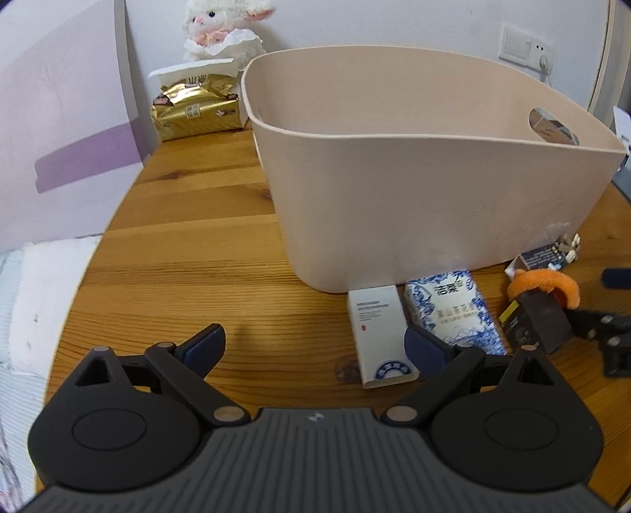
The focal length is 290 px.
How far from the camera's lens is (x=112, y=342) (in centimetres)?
17.5

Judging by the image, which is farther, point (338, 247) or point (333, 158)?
point (338, 247)

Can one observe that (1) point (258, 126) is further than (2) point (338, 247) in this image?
No

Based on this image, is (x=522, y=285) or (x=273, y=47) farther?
(x=273, y=47)

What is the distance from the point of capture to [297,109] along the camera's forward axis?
0.870 ft

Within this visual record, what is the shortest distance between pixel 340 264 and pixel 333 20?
53.3cm

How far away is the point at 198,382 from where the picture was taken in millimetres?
72

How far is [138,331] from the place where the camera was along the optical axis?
0.182 metres

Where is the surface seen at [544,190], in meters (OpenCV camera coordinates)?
(0.128, -0.038, 0.126)

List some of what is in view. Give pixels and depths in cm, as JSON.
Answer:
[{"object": "wooden tabletop", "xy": [189, 252], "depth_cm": 22.8}, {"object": "yellow label", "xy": [508, 311], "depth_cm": 16.0}]

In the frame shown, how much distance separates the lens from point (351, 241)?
0.143 meters

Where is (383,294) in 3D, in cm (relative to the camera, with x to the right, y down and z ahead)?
(4.2, 2.3, 17.7)

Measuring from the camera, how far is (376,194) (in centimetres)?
11.7

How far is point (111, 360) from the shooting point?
7.5cm

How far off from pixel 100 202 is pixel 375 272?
690mm

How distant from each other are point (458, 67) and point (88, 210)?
0.801 meters

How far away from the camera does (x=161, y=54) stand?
1.441 ft

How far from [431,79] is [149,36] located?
1.810 ft
